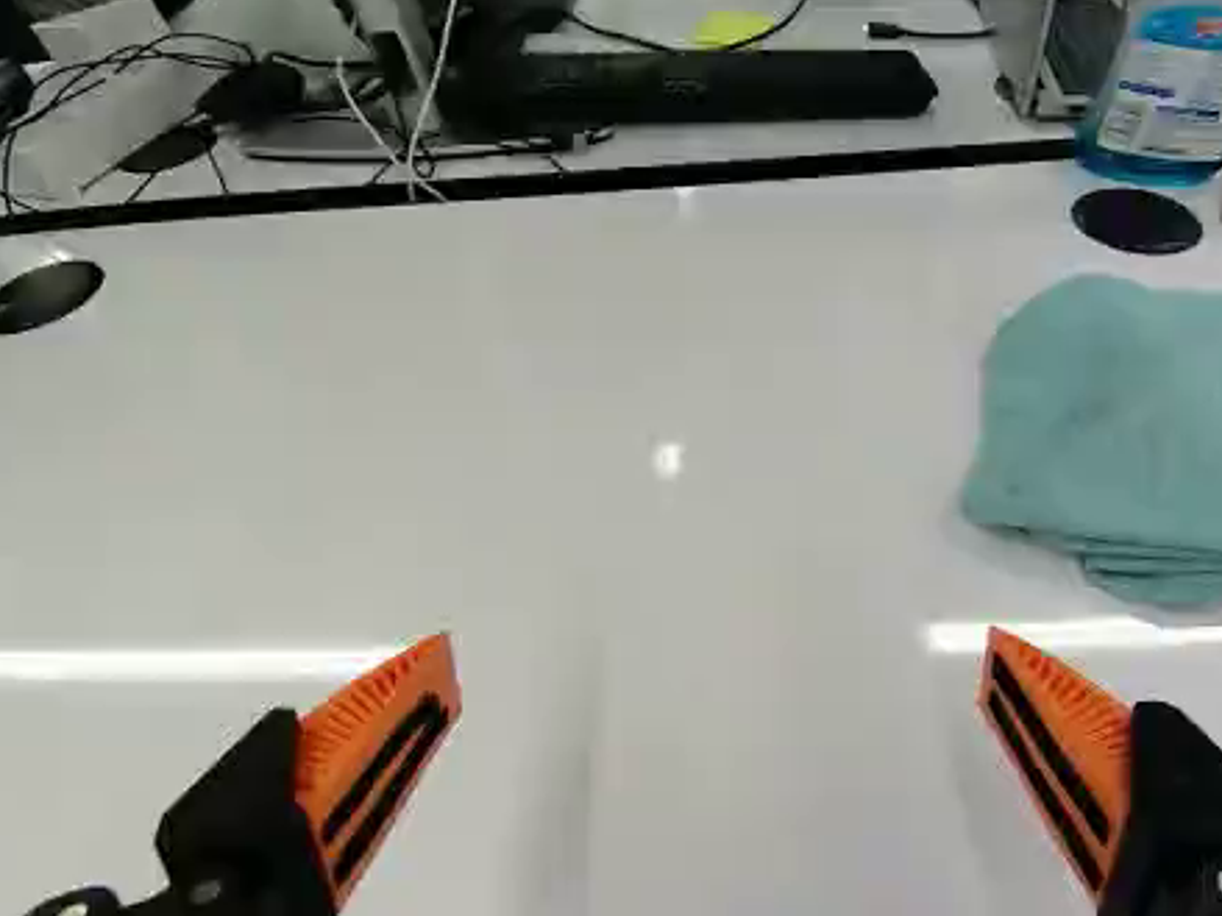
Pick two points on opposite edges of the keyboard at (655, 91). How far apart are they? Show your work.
True size ≈ 43.8 cm
Edges: (441, 95), (936, 88)
Size in the image = √((936 − 441)² + (95 − 88)²) = 495 px
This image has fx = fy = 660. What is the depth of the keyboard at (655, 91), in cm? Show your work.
Depth = focal length × true size / size in the image = 660 × 43.8 / 495 = 58.4 cm
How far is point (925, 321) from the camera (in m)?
0.43
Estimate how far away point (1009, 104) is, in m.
0.61
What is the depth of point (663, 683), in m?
0.29
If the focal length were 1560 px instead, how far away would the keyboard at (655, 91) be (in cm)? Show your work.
Depth = focal length × true size / size in the image = 1560 × 43.8 / 495 = 138.0 cm
